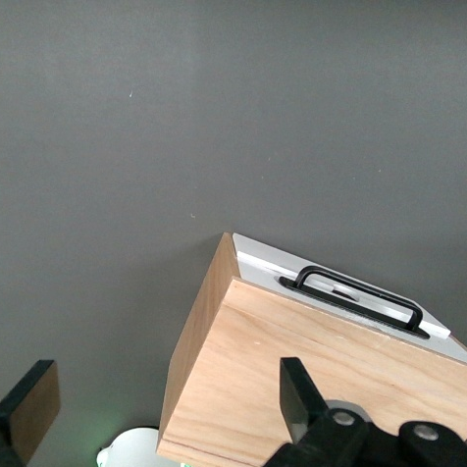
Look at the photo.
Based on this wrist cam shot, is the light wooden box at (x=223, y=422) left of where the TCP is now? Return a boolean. false
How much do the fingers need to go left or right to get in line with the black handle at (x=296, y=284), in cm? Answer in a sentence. Lining my fingers up with the black handle at (x=296, y=284) takes a sideways move of 13.5cm right.
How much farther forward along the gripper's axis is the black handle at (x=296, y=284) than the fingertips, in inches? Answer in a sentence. The forward distance from the fingertips along the gripper's axis to the black handle at (x=296, y=284) is 11.9in.
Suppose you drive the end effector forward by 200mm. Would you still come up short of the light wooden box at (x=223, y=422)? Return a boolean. true
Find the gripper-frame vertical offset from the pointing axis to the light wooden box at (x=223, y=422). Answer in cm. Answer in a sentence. The up/down offset of the light wooden box at (x=223, y=422) from the tool axis, in the tool frame, is 18.4cm down.
